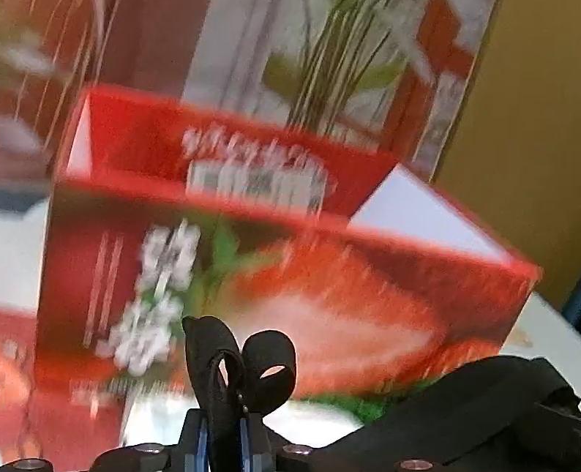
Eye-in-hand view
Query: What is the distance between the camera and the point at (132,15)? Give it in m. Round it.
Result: Around 0.58 metres.
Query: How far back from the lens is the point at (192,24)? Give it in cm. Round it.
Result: Around 61 centimetres.
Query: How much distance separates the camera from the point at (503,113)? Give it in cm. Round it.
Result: Around 75 centimetres.
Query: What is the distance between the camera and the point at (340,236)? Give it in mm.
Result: Around 275 millimetres.
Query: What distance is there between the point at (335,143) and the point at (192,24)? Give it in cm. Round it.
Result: Around 26 centimetres.
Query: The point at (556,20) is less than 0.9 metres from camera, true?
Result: Yes.
